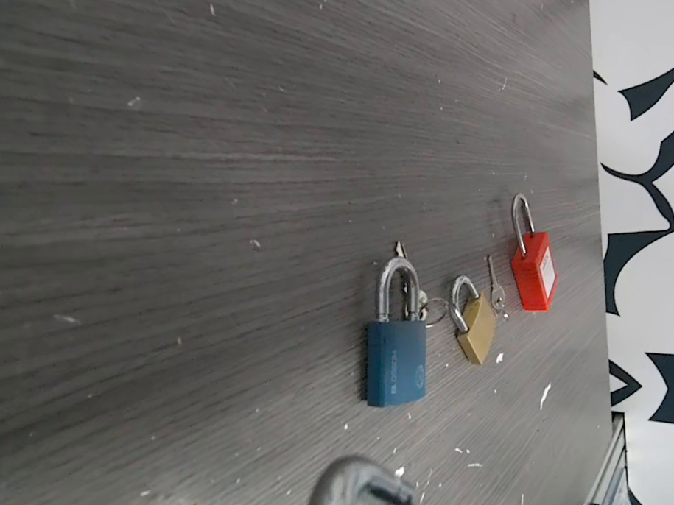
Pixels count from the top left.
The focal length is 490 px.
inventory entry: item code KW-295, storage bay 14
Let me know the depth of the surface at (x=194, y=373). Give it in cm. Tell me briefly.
Somewhere near 15.5 centimetres.

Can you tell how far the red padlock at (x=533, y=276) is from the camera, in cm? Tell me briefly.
The red padlock at (x=533, y=276) sits about 35.5 centimetres away.

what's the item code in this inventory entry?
KW-295

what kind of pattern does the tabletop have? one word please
woodgrain

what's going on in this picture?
three padlocks in blue, brass and red are lying on a dark grey surface with some keys and small white scraps around them.

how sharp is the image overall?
a bit soft and grainy

